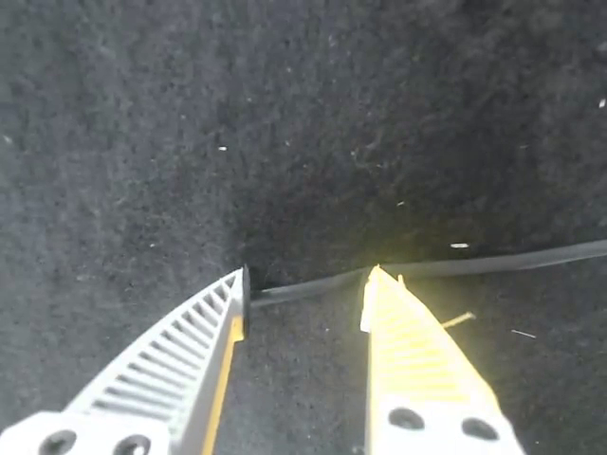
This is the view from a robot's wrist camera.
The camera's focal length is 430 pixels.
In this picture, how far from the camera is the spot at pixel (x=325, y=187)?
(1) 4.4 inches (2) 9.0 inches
1
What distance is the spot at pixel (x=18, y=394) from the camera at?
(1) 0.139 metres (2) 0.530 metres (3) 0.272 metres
1
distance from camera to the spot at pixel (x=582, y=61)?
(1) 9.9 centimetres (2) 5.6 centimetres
1
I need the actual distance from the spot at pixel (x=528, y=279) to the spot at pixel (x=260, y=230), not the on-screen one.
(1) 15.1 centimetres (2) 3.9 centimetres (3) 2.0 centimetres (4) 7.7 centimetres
4
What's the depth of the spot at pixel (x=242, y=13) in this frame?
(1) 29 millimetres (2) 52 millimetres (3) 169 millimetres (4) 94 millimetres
4
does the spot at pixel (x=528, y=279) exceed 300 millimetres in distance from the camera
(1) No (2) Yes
1
